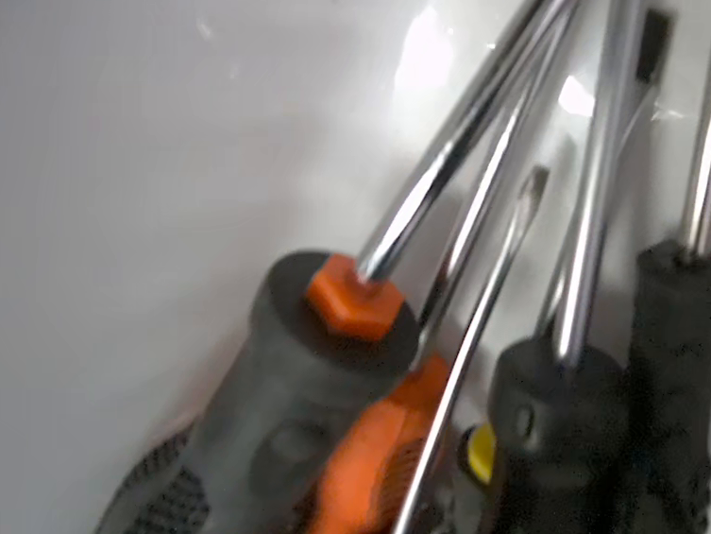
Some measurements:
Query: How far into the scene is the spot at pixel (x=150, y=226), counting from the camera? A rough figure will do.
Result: Roughly 9 centimeters from the viewpoint.
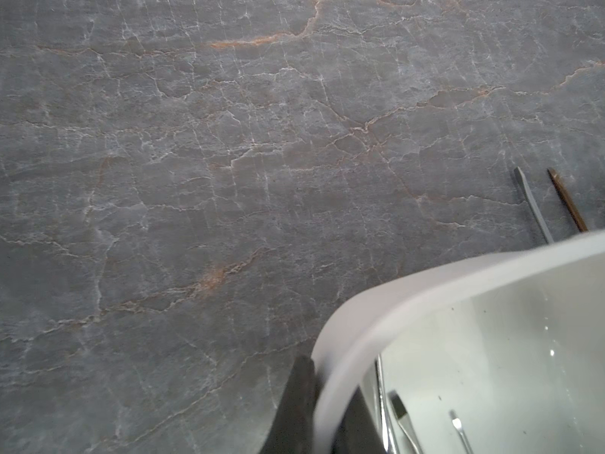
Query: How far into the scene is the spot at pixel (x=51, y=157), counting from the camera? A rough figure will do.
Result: Roughly 17 centimeters from the viewpoint.
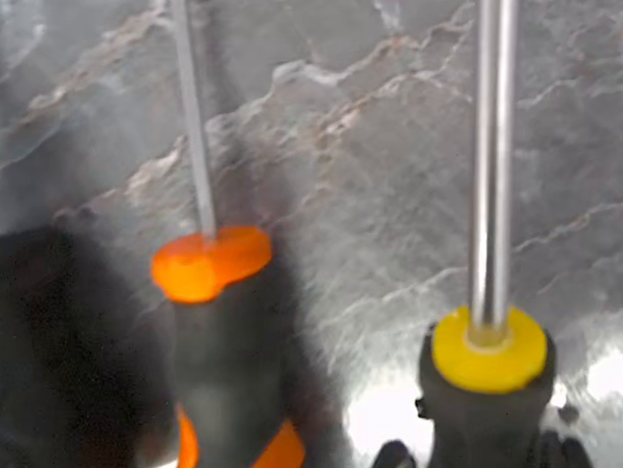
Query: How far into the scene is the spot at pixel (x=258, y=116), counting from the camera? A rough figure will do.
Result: Roughly 12 centimeters from the viewpoint.
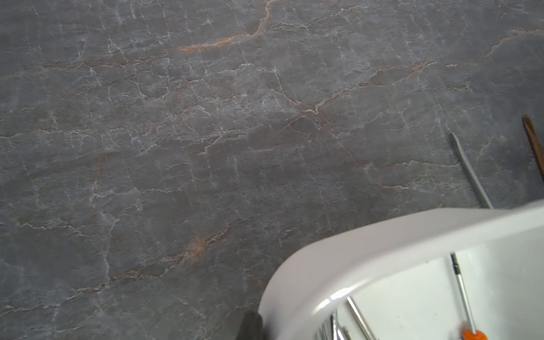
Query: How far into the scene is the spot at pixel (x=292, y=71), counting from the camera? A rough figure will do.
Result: Roughly 24 centimeters from the viewpoint.
